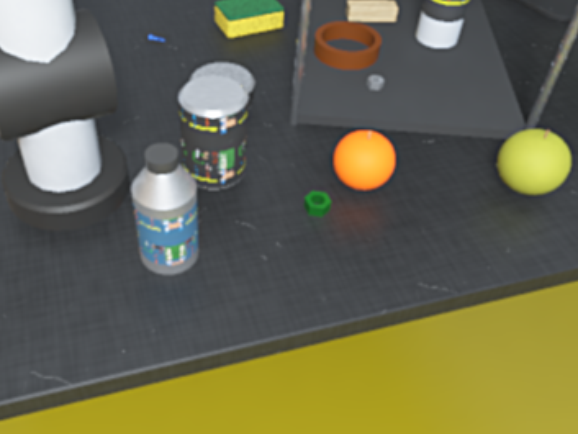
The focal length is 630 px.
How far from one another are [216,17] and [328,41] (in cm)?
18.2

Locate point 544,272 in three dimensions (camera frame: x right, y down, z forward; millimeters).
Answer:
(260, 57, 674)

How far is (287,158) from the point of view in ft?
2.531

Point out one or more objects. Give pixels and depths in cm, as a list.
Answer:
- can [213,130]: 65.7 cm
- sponge [248,13]: 95.1 cm
- block [370,10]: 98.1 cm

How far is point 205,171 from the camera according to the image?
698mm

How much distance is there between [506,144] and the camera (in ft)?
2.419

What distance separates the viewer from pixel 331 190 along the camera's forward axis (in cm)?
73.6

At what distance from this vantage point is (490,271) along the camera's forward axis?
669 mm

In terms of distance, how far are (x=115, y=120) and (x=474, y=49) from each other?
53.2cm

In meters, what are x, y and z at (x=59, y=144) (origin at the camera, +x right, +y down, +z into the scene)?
(-0.229, -0.072, 0.610)

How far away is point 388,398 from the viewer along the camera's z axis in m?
1.286

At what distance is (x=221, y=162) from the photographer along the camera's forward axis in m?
0.691

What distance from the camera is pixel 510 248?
0.695 metres
